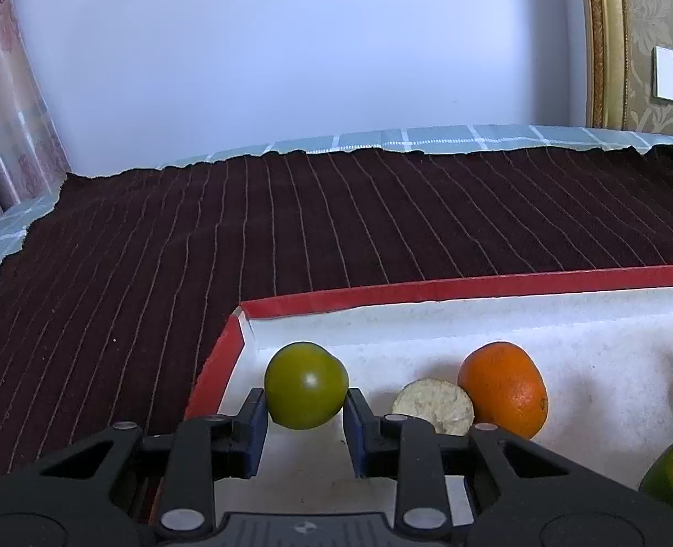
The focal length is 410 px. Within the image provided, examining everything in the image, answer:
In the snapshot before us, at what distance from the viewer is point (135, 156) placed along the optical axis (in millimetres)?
885

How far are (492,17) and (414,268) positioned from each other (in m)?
0.592

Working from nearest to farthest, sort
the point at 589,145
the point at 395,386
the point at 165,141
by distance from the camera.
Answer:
the point at 395,386 < the point at 589,145 < the point at 165,141

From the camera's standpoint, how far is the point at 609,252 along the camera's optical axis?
10.16 inches

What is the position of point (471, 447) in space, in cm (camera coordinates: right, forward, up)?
(3.2, 8.6, -4.0)

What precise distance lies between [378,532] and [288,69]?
799mm

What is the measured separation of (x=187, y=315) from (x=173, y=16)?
0.723m

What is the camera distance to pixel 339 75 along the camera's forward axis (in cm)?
71.4

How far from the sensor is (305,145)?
514 millimetres

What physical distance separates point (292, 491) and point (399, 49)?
2.366 feet

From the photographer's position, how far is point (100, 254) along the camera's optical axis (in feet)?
1.165

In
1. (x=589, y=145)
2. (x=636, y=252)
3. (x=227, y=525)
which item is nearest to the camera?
(x=227, y=525)

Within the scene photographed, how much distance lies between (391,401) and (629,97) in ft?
2.185

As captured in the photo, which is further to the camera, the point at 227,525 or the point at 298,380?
the point at 298,380

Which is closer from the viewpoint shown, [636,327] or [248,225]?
[636,327]

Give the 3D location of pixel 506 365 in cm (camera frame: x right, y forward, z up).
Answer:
(6.7, 14.8, -3.5)

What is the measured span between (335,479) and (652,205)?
0.366 m

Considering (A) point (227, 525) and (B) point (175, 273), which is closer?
(A) point (227, 525)

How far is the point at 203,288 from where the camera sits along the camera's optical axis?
0.933 ft

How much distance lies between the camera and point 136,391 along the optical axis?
0.211 meters

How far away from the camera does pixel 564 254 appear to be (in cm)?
26.3

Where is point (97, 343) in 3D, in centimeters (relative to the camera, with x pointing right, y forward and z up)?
(-16.5, 24.9, -4.7)

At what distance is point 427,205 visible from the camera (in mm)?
337
